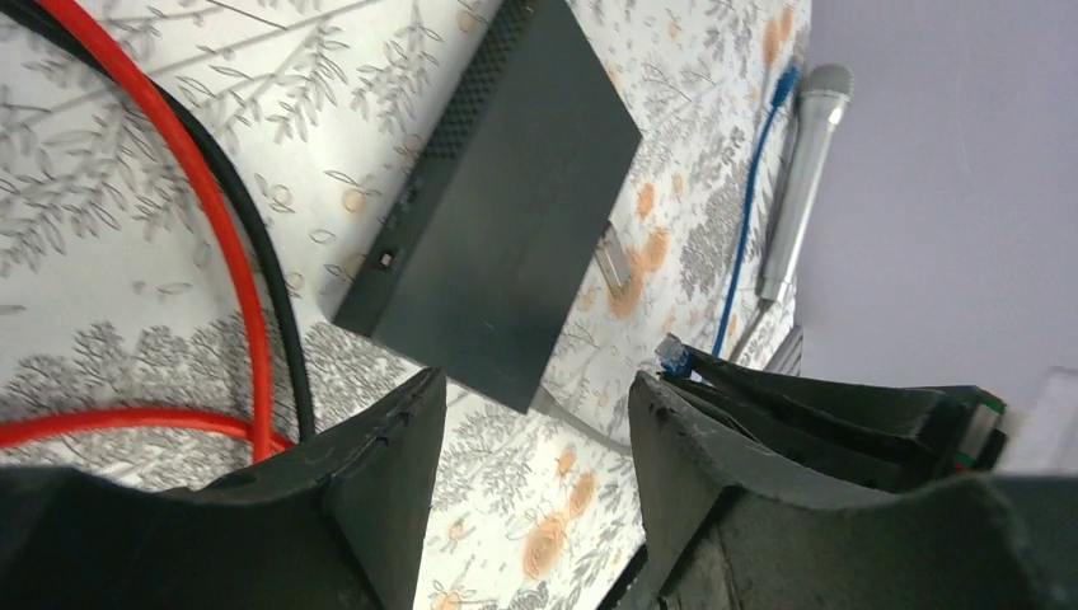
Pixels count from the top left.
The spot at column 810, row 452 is 13.9cm above the work surface.
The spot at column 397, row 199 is 0.0cm above the work surface.
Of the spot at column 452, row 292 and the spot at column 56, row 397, the spot at column 56, row 397 is lower.
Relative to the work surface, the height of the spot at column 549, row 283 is 2.6cm.
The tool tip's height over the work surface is 9.0cm.
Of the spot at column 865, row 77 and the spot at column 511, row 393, the spot at column 865, row 77 is higher.
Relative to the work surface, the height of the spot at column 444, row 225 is 2.5cm.
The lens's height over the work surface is 18.0cm.
